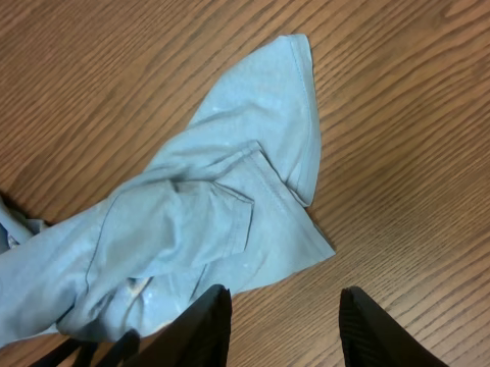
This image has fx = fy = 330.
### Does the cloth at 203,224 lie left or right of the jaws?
Left

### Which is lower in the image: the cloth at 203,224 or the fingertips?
The fingertips

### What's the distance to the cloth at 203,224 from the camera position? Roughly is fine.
Approx. 25 centimetres

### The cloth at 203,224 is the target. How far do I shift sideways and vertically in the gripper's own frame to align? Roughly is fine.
Left 6 centimetres, down 6 centimetres

